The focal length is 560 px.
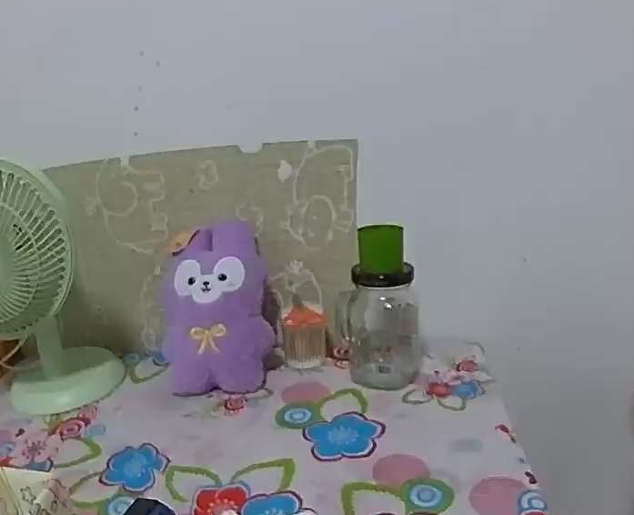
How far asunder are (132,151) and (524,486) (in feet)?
2.095

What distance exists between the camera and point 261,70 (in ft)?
2.314

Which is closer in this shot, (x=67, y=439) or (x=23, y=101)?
(x=67, y=439)

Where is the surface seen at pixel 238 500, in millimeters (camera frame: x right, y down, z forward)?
(-75, 212, 463)

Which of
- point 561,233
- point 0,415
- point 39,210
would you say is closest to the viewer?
point 39,210

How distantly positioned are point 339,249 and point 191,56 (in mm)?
333

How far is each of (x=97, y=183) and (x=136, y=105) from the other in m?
0.123

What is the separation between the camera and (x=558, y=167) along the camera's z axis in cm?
70.3

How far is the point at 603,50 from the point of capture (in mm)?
655

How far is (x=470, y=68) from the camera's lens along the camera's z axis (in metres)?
0.683

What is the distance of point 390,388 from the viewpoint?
25.37 inches

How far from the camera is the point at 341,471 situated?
494mm

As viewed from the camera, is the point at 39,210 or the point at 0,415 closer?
the point at 39,210

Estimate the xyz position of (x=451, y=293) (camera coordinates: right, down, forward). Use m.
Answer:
(0.185, 0.048, 0.759)

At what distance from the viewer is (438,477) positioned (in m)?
0.472

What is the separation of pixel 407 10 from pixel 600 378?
610mm

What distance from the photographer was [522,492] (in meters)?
0.435

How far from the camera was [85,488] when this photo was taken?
492 mm

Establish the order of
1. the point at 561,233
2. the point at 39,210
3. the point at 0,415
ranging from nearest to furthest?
the point at 39,210 → the point at 0,415 → the point at 561,233

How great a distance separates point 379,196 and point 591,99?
0.320 meters

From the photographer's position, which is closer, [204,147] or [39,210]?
[39,210]

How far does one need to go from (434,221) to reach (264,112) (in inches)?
10.55

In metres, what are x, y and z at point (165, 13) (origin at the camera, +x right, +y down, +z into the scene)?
(-0.213, -0.332, 0.692)
